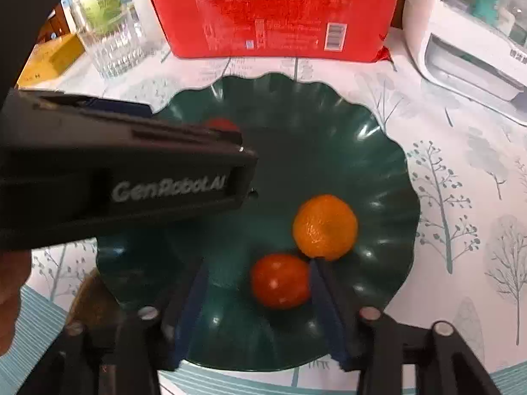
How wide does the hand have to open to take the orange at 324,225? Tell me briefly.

The width of the orange at 324,225 is 3.9 cm.

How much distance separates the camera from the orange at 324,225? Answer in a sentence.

From the lens, the orange at 324,225 is about 14.6 cm away.

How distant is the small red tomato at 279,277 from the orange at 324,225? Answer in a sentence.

Measured point to point, the orange at 324,225 and the small red tomato at 279,277 are 3.9 cm apart.

